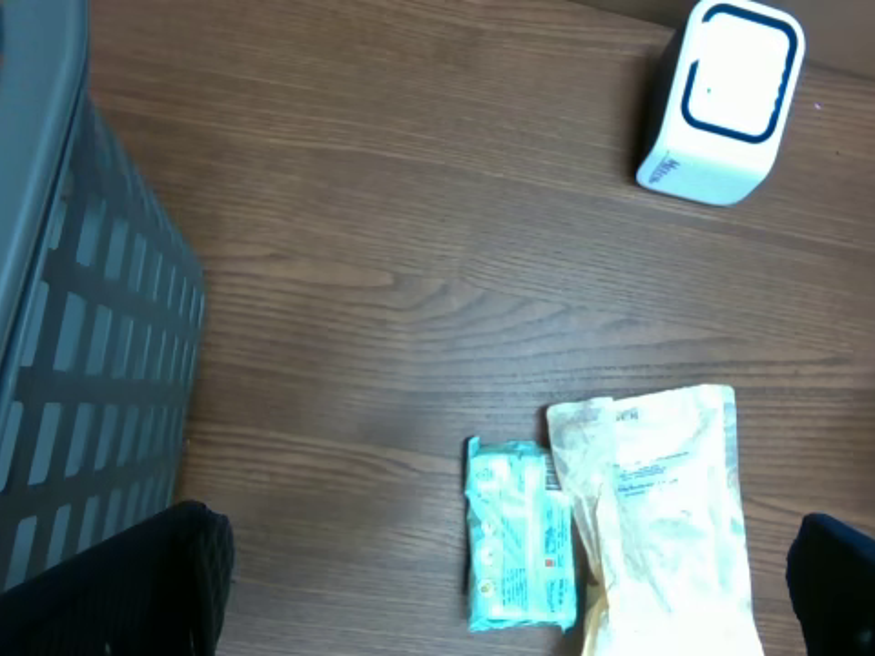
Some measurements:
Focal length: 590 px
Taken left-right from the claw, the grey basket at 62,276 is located 5.4 inches to the left.
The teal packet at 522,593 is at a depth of 15.1 inches.
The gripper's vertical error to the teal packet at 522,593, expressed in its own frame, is 9.9 inches down.
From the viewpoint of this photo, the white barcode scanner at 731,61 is 16.3 inches away.
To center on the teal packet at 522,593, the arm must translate right.
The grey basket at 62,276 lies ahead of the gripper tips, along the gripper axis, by 4.0 inches.
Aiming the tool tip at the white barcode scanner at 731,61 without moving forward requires 6.2 inches to the right and 2.3 inches up.
